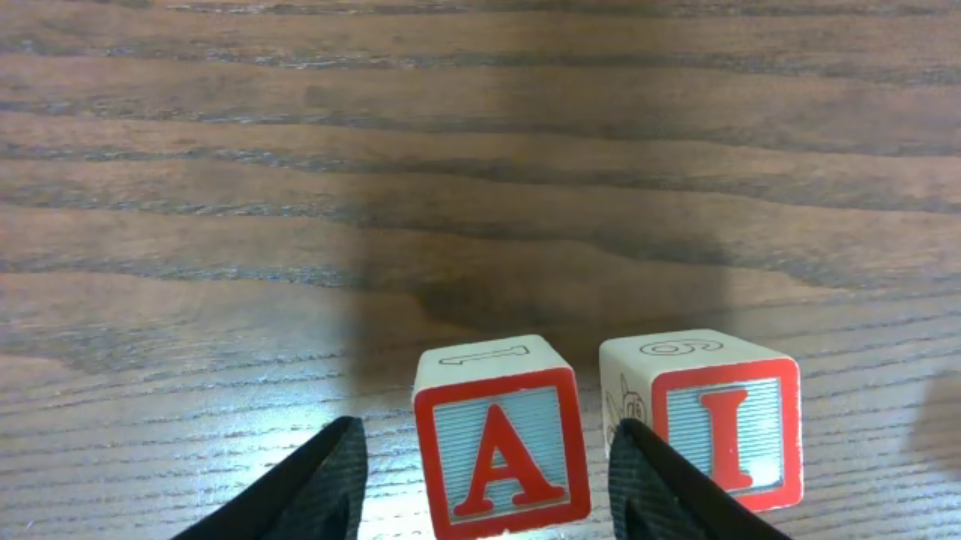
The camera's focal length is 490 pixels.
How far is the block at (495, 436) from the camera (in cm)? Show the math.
True size ≈ 2.9 cm
Edges: (421, 449), (580, 423)
Size in pixels = √((580 - 421)² + (449 - 423)²) = 161 px
Depth = focal length · true size / size in pixels = 490 · 2.9 / 161 = 8.8 cm
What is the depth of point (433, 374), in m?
0.094
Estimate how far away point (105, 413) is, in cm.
11.0
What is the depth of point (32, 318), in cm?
10.8
